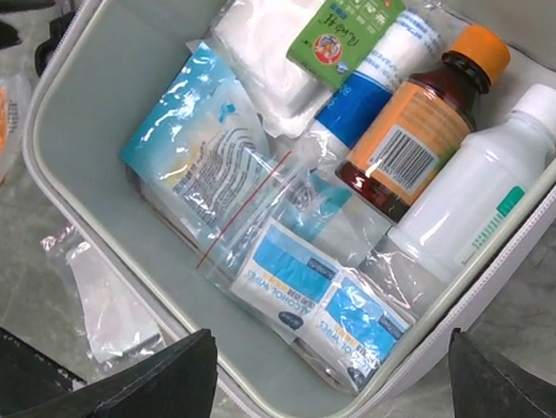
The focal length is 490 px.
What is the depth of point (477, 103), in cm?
24.3
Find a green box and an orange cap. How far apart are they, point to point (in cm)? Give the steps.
Green box: pixel (349, 24), depth ≈ 26.0 cm
Orange cap: pixel (478, 42), depth ≈ 23.1 cm
Difference in the image plane ≈ 6.7 cm
Depth difference = 26.0 - 23.1 = 2.9 cm
Distance = √(difference in the image plane² + depth difference²) = √(6.7² + 2.9²) = 7.3 cm
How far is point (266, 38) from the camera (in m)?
0.289
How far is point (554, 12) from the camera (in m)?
0.208
